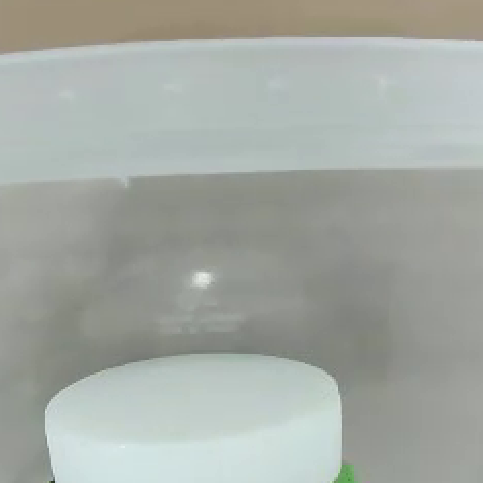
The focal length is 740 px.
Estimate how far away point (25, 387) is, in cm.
15.8
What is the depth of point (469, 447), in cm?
16.6
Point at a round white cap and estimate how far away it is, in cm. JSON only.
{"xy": [193, 441], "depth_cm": 11.9}
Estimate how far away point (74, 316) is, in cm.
15.1
